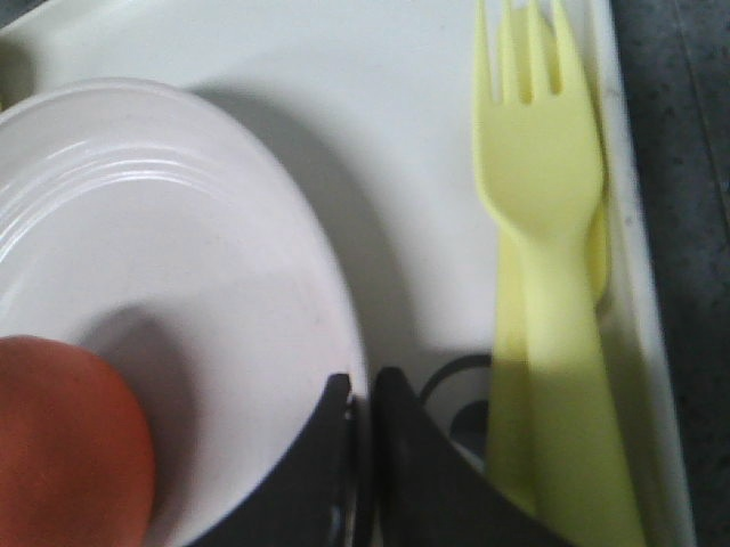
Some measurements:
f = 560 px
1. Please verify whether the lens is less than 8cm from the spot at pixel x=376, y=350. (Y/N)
N
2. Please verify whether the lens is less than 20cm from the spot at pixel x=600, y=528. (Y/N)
Y
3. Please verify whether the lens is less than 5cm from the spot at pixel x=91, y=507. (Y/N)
N
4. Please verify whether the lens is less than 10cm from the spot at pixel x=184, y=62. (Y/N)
N
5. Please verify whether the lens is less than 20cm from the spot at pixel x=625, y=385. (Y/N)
Y
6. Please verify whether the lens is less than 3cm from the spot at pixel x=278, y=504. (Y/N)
N
